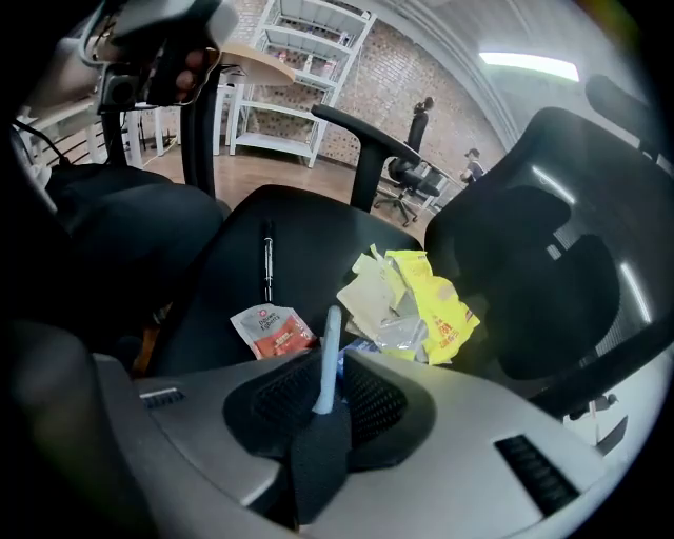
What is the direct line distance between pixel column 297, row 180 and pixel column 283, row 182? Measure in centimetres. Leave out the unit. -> 14.8
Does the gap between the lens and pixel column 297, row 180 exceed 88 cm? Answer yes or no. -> yes
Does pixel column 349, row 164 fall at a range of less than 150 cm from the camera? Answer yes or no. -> no
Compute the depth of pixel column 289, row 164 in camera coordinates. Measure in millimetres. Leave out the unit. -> 1372
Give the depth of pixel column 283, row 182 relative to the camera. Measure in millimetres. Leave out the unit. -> 1141
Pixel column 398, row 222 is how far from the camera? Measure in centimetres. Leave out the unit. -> 168.3
